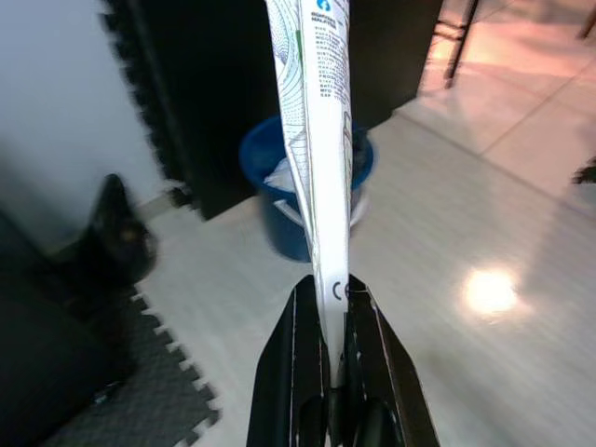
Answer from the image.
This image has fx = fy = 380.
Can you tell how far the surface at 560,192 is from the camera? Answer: about 117.3 cm
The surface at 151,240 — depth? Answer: about 95.8 cm
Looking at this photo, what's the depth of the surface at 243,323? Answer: about 89.5 cm
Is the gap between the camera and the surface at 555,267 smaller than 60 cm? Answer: nope
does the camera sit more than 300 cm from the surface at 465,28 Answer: nope
